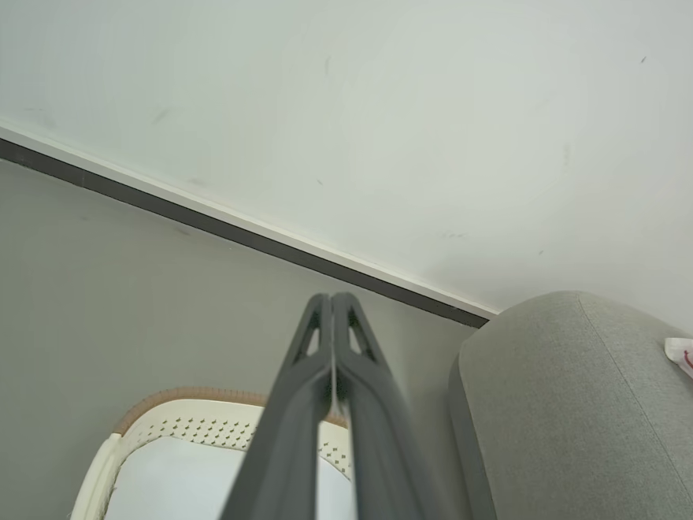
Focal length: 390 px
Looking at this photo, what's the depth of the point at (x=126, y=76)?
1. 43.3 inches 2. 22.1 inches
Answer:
2. 22.1 inches
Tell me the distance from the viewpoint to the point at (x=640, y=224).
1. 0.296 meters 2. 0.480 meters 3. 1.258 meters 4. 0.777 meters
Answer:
4. 0.777 meters
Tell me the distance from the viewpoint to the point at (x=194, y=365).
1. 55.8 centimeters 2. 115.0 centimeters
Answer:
1. 55.8 centimeters
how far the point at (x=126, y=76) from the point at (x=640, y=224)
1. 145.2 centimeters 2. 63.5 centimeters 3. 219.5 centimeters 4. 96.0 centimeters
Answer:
4. 96.0 centimeters
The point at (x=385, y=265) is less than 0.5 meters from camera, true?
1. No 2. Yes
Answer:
1. No
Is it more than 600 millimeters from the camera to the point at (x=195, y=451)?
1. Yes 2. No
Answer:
2. No
